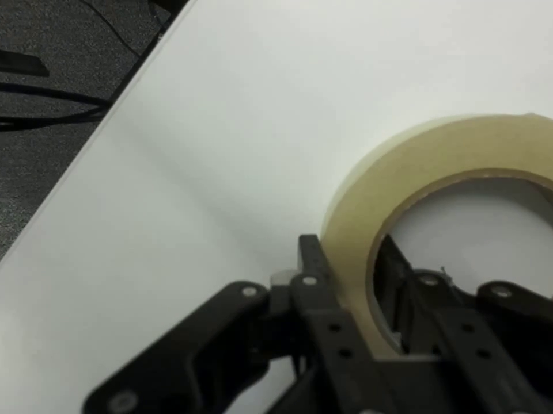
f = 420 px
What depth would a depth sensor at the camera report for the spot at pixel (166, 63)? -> It's about 180 mm away.
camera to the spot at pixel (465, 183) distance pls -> About 173 mm from the camera.
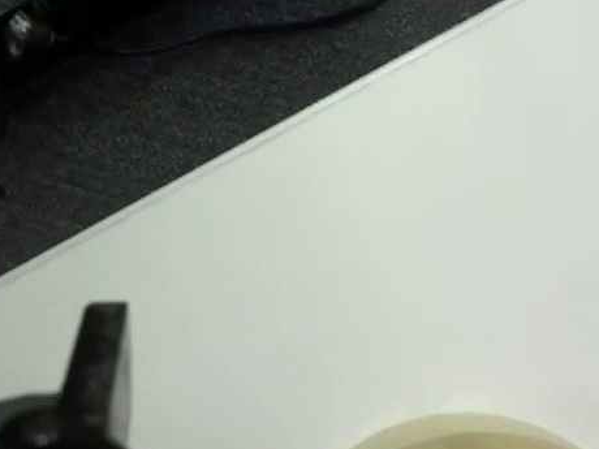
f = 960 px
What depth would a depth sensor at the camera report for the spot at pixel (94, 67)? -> It's about 1059 mm away.
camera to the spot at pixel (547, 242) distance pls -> About 301 mm from the camera.
